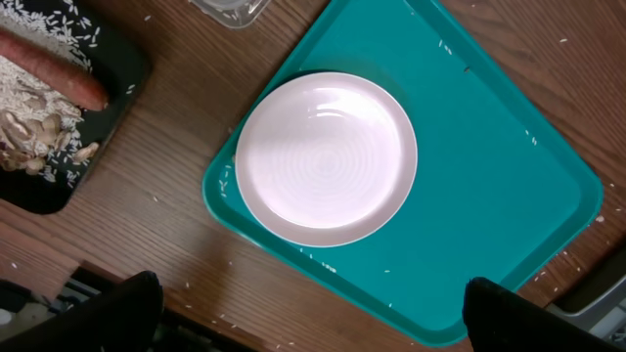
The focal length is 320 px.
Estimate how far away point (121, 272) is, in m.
0.360
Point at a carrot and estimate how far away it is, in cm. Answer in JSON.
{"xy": [57, 72], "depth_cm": 25.7}
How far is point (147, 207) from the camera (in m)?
0.337
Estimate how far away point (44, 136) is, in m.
0.290
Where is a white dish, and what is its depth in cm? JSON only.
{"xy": [327, 159], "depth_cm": 33.9}
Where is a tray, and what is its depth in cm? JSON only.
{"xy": [505, 199], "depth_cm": 38.7}
